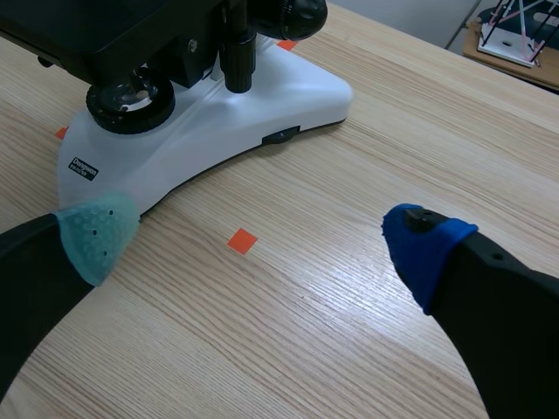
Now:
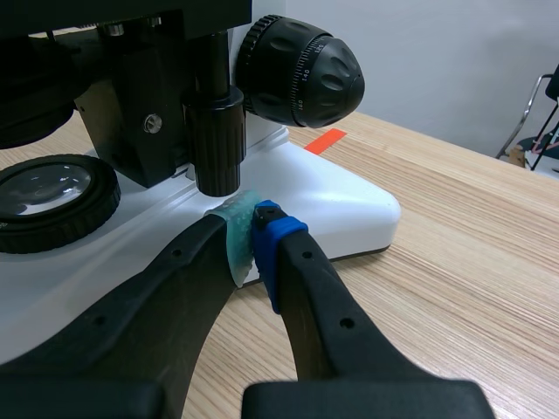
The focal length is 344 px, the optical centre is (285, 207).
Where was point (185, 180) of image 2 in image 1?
[211, 81]
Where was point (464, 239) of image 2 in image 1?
[397, 112]
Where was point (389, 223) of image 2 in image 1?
[344, 103]
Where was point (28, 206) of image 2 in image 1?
[126, 106]
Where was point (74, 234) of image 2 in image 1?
[158, 121]
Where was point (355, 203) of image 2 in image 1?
[321, 90]
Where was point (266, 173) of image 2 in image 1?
[261, 71]
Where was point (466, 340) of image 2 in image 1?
[388, 174]
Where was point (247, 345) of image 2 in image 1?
[258, 184]
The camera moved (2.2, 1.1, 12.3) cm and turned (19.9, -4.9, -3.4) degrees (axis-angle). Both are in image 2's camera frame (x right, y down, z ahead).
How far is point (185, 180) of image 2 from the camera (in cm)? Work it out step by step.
Same point in image 1: (211, 81)
Lens distortion: small
With the camera's turn undone = (211, 81) rotated by (-19.9, 4.9, 3.4) degrees = (249, 204)
Parallax in x = 249 - 185 = 64 px
Pixels from centre = 249 - 285 = -36 px
Depth = (focal length * move right - pixels from centre * move ahead) / parallax = (344 * 2.2 - (-36) * 12.3) / 64 = (756.8 - (-442.8)) / 64 = 1199.6 / 64 = 18.7 cm
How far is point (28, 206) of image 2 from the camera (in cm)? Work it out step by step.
Same point in image 1: (126, 106)
Lens distortion: small
With the camera's turn undone = (126, 106) rotated by (-19.9, 4.9, 3.4) degrees = (169, 222)
Parallax in x = 169 - 28 = 141 px
Pixels from centre = 169 - 285 = -116 px
Depth = (focal length * move right - pixels from centre * move ahead) / parallax = (344 * 2.2 - (-116) * 12.3) / 141 = (756.8 - (-1426.8)) / 141 = 2183.6 / 141 = 15.5 cm
